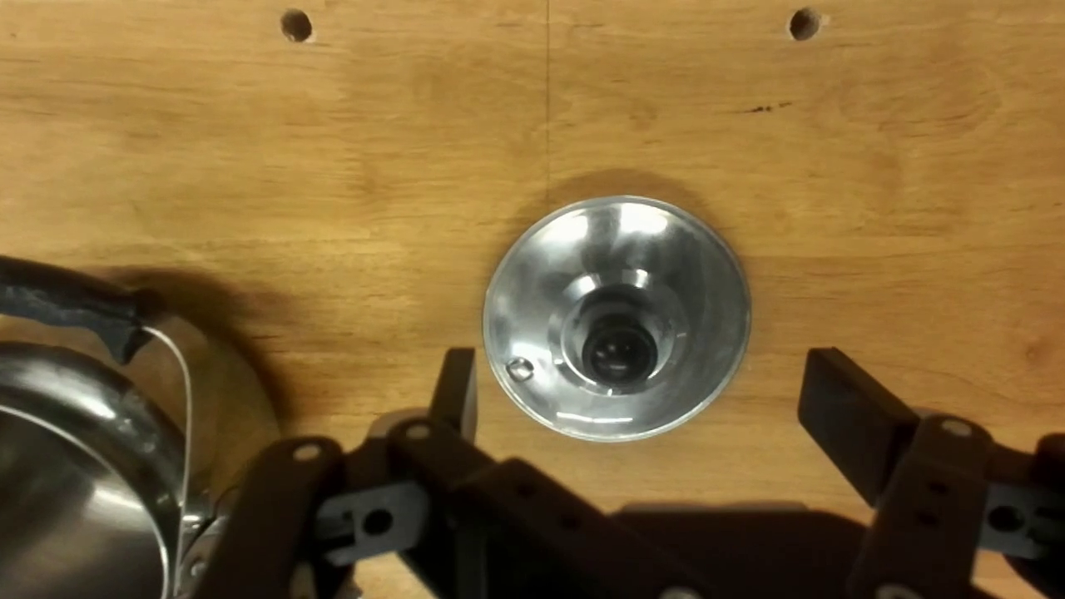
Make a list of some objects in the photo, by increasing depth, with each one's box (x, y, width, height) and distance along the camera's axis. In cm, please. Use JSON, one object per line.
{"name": "stainless steel kettle", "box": [0, 256, 278, 343], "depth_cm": 17.6}
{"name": "silver metal lid", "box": [483, 196, 267, 246], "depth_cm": 21.1}
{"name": "silver metal lid", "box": [0, 342, 183, 257], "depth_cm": 25.8}

